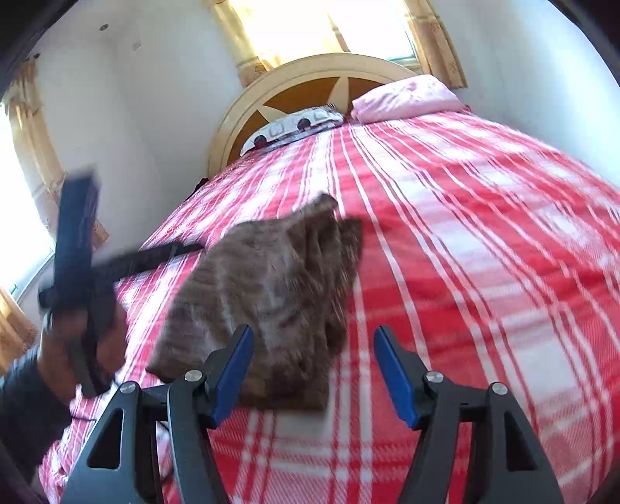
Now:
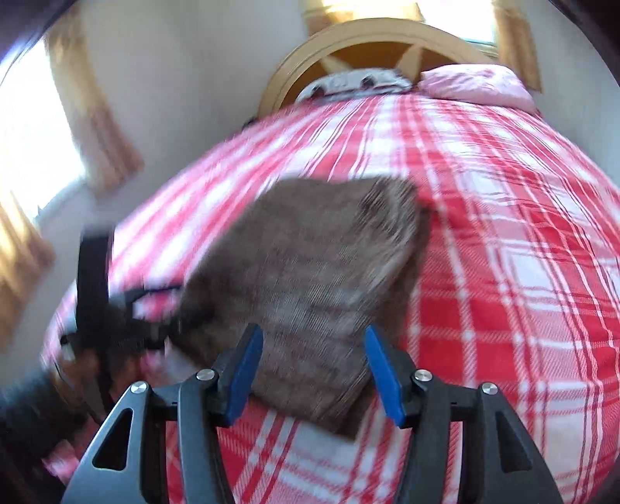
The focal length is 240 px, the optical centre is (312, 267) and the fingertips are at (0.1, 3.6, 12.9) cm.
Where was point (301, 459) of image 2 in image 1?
[287, 445]
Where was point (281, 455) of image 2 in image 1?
[269, 446]
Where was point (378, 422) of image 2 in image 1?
[344, 395]
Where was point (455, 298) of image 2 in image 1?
[393, 282]
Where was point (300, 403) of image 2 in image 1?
[276, 392]
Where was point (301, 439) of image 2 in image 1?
[282, 427]
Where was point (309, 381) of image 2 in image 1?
[281, 374]
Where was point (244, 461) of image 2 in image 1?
[238, 461]
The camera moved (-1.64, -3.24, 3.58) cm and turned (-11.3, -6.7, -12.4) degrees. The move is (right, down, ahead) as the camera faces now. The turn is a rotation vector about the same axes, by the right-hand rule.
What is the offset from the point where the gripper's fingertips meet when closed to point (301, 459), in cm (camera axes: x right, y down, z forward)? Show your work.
Same point in image 1: (287, 445)
Lens distortion: too large to triangulate
Depth: about 11.1 cm
Right of the camera: about -0.7 cm
Down from the camera: about 11.7 cm
From the fingertips = (right, down, depth) - fingertips = (-0.7, 11.7, 11.1) - (0.1, 3.6, 12.9) = (-0.8, 8.1, -1.8) cm
Between the fingers? no
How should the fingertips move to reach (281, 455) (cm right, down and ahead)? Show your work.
Same point in image 1: (269, 446)
Lens distortion: too large to triangulate
Depth: about 11.5 cm
Right of the camera: about -1.9 cm
Down from the camera: about 11.8 cm
From the fingertips = (right, down, depth) - fingertips = (-1.9, 11.8, 11.5) - (0.1, 3.6, 12.9) = (-2.0, 8.2, -1.4) cm
Between the fingers? no
